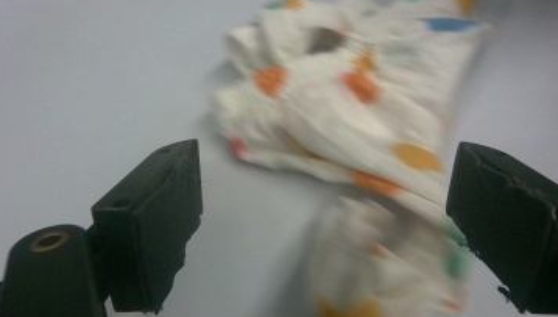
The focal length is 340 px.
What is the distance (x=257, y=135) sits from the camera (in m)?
0.188

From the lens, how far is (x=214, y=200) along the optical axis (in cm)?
17.7

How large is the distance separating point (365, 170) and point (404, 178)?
0.061ft

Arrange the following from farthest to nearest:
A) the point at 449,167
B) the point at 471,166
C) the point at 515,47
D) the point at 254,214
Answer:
the point at 515,47 > the point at 449,167 > the point at 254,214 > the point at 471,166

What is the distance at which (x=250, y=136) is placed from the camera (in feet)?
0.618

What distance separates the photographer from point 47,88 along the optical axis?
0.689 feet

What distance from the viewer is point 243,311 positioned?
0.500ft

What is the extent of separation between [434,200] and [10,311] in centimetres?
14.6

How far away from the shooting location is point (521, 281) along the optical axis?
70 millimetres

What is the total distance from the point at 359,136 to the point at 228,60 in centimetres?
10.9

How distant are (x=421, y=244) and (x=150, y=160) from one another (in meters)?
0.116

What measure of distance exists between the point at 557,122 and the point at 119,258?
0.874 ft

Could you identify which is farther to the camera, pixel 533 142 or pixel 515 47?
pixel 515 47

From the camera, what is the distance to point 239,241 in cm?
16.8

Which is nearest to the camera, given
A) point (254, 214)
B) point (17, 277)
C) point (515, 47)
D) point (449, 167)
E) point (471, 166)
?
point (17, 277)

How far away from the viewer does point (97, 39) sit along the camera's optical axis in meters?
0.232

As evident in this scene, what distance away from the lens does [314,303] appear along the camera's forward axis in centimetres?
13.9

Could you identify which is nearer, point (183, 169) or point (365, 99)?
point (183, 169)

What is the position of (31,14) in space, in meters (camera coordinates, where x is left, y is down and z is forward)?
(0.174, -0.101, 0.243)

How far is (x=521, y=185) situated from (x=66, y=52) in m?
0.258

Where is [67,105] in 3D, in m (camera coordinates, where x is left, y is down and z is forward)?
(0.125, -0.032, 0.204)

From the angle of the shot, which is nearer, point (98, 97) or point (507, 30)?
point (98, 97)

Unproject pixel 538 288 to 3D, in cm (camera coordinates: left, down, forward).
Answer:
(-5.3, 2.7, 6.7)
